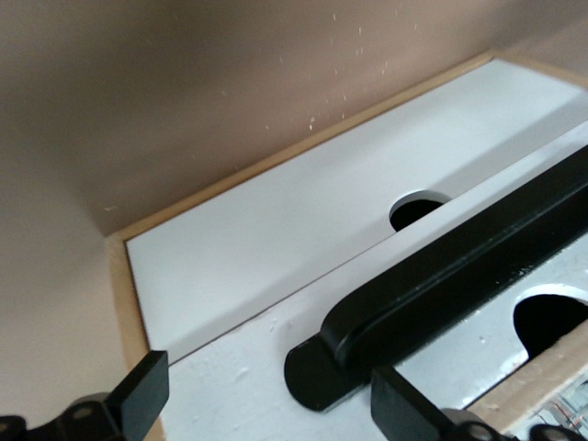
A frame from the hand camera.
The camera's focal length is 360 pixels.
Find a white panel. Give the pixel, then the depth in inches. (230,386), 6 inches
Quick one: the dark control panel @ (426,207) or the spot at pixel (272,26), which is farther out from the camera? can't see any dark control panel
